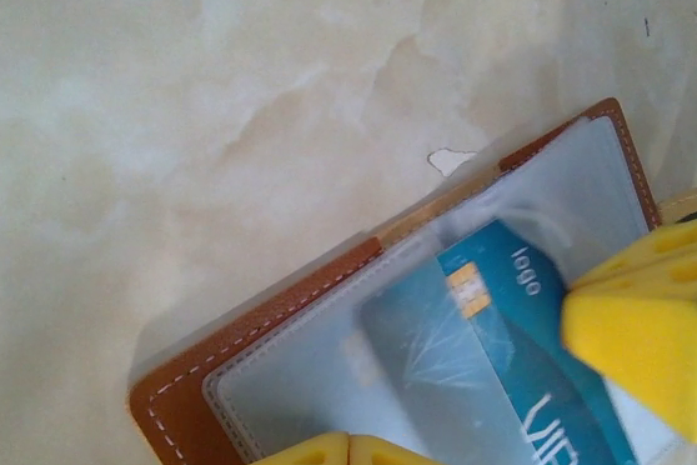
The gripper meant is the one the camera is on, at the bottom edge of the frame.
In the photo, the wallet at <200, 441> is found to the left of the gripper.
